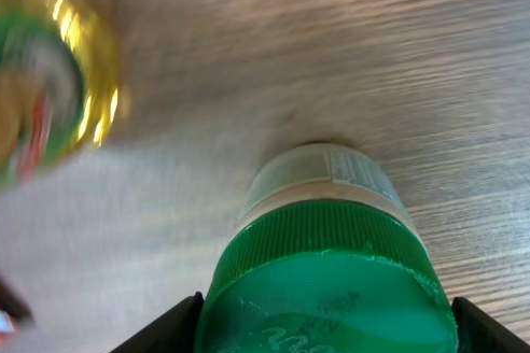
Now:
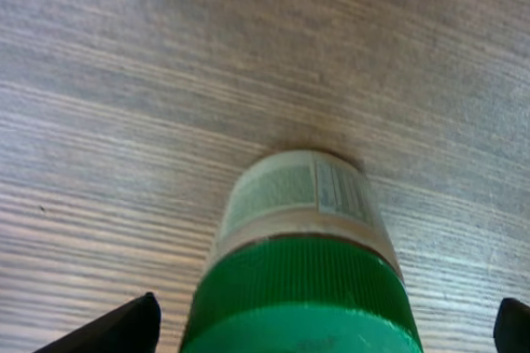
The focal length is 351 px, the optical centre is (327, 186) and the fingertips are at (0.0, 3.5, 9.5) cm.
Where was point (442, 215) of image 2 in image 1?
[484, 215]
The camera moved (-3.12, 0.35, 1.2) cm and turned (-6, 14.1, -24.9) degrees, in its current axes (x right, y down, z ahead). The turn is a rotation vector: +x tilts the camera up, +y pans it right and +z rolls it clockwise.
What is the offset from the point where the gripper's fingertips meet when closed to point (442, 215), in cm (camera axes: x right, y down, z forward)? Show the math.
Same point in image 1: (484, 215)
Lens distortion: small
Corrected for the turn = (484, 215) rotated by (6, -14.1, 24.9) degrees = (374, 219)
Parallax in x = 374 - 442 = -68 px
Pixels from centre = 374 - 327 = 47 px
Depth = (focal length * move right - pixels from centre * move ahead) / parallax = (351 * (-3.12) - 47 * 1.2) / (-68) = (-1095.12 - 56.4) / (-68) = -1151.52 / (-68) = 16.9 cm
Right of the camera = (x - centre x) * depth / focal length = (442 - 327) * 16.9 / 351 = 5.5 cm
Down from the camera = (y - centre y) * depth / focal length = (215 - 186) * 16.9 / 351 = 1.4 cm
Offset = (right, down, depth) - fingertips = (5.5, 1.4, 16.9) - (0.0, 3.5, 9.5) = (5.5, -2.1, 7.4) cm
Would the fingertips close on that exact spot? no
